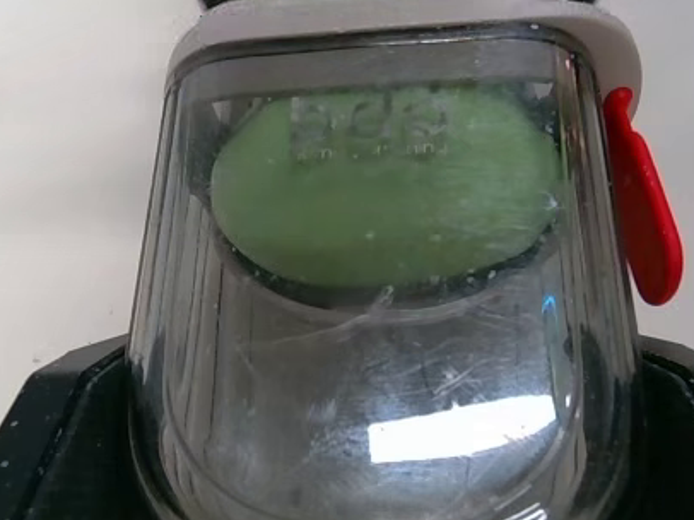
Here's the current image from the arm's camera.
Operator: What is the maximum extent of the green soap at (x=402, y=187)?
[A] 4.6 centimeters [B] 9.3 centimeters
Robot: A
